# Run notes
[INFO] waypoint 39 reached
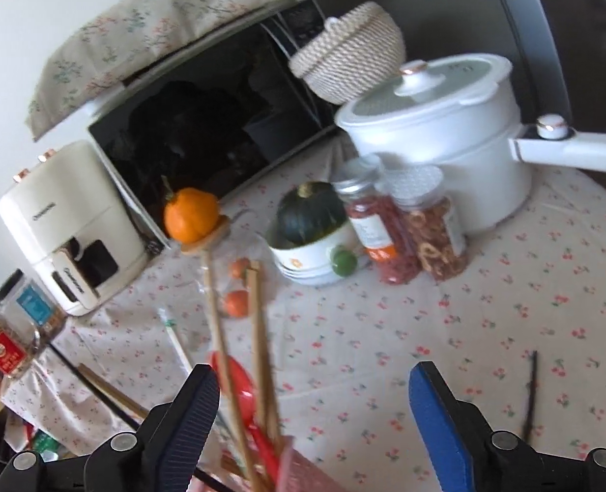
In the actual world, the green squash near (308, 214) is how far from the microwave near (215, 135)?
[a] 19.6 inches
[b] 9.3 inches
b

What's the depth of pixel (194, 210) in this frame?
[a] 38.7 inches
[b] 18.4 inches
b

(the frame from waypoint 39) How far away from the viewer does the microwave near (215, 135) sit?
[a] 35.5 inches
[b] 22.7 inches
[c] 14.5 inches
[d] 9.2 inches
b

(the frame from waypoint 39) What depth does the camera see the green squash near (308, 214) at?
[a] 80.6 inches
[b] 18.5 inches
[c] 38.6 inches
b

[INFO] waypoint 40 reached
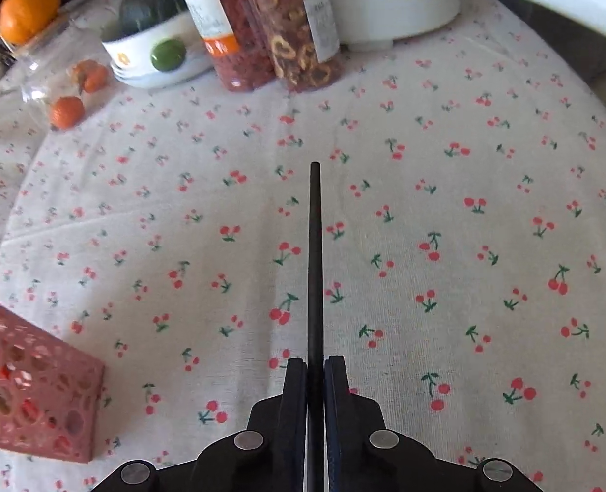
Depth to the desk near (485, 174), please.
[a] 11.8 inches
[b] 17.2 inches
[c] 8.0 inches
c

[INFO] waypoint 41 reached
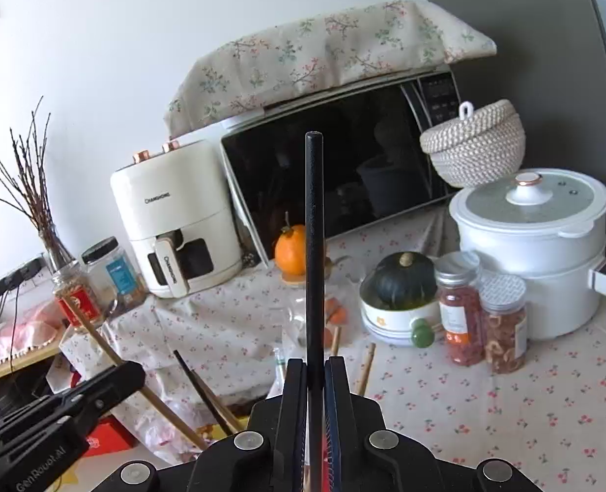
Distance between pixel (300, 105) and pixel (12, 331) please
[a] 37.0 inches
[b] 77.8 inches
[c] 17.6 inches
a

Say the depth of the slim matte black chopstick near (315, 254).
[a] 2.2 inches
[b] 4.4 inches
b

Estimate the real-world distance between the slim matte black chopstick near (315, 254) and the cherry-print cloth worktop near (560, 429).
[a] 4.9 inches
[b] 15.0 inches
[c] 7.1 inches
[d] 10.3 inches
b

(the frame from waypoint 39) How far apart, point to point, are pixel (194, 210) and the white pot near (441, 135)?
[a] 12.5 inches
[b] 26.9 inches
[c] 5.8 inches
a

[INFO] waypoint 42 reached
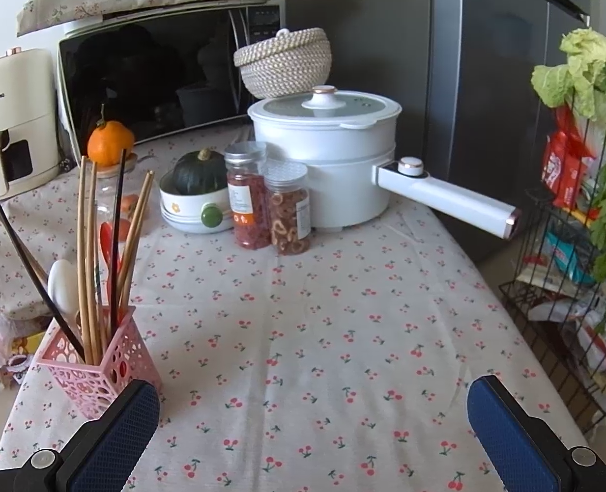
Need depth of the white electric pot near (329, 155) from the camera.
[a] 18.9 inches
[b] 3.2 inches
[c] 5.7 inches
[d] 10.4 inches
a

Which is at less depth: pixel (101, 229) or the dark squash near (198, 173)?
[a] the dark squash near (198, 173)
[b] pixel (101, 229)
b

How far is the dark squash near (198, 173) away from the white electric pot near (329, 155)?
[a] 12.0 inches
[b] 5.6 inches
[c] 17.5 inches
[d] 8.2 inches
d

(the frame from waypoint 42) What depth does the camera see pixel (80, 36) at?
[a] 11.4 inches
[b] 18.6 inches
b

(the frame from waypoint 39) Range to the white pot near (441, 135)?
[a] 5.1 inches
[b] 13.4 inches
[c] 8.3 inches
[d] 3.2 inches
b

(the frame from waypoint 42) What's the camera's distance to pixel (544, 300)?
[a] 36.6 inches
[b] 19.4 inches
b

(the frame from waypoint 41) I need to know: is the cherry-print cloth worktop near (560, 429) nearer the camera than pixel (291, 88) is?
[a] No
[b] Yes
b

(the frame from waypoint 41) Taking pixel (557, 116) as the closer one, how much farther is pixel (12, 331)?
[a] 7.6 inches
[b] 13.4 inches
a

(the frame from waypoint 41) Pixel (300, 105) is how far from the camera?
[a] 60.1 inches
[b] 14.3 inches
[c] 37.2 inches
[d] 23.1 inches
d

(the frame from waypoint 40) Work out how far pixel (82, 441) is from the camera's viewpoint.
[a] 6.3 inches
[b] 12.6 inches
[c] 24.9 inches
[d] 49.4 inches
a

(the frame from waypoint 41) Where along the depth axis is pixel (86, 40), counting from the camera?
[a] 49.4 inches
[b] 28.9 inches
b

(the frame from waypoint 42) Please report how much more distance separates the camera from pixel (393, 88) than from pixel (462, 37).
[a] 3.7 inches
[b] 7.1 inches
b

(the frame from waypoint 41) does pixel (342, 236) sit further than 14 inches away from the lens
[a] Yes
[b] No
a

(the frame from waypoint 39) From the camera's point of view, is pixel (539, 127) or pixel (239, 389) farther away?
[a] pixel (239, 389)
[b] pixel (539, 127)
b

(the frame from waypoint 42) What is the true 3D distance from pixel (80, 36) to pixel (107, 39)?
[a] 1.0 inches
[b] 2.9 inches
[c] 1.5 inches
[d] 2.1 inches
d

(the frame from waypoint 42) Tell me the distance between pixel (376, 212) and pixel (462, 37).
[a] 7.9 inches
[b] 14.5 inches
b

